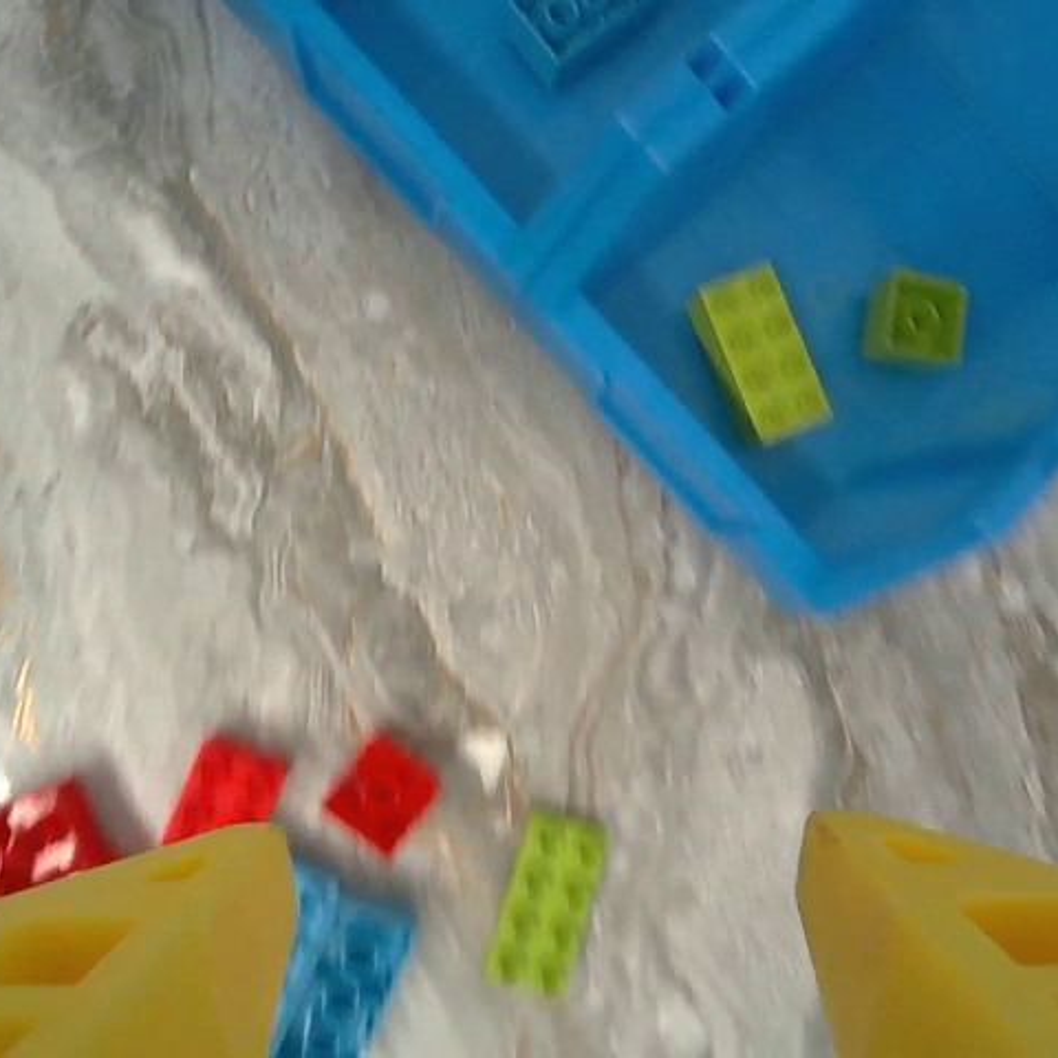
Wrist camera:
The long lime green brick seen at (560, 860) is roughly 3.2 cm across.
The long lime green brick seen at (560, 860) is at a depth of 32.4 cm.
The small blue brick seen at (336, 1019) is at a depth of 29.9 cm.
